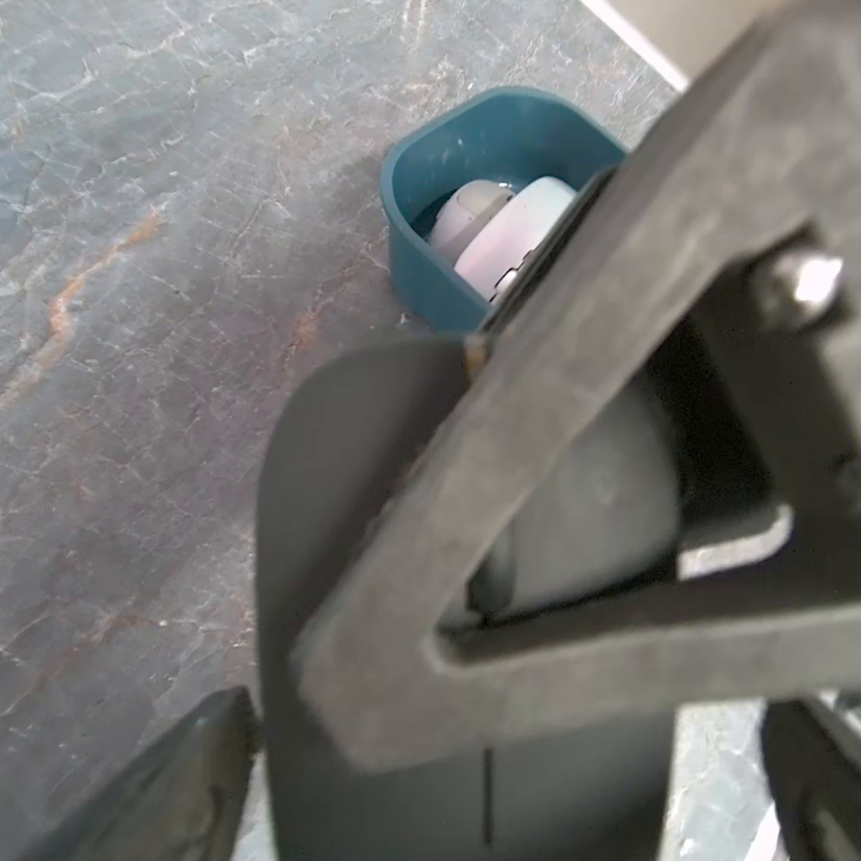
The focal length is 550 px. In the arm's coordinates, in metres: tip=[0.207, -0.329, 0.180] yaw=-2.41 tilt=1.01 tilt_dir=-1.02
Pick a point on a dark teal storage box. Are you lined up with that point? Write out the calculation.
Dark teal storage box: at (515, 136)
Where the gripper would land, going straight down: (389, 737)
Error right in the image ≈ 0.046 m
Error up in the image ≈ 0.322 m
Image right, in the arm's axes = (cos(yaw), sin(yaw)) = (cos(-2.41), sin(-2.41)) = (-0.744, -0.668)
Image up, in the arm's axes = (-sin(yaw), cos(yaw)) = (0.668, -0.744)
Move = error right · image right + error up · image up = 0.046 · (-0.744, -0.668) + 0.322 · (0.668, -0.744) = (0.181, -0.270) m
Target = tip + move = (0.207, -0.329) + (0.181, -0.270) = (0.388, -0.599) m
Distance to move = √(0.181² + (-0.270)²) = 0.325 m
Lined up (within 0.02 m)? 0.325 ≥ 0.02, so no
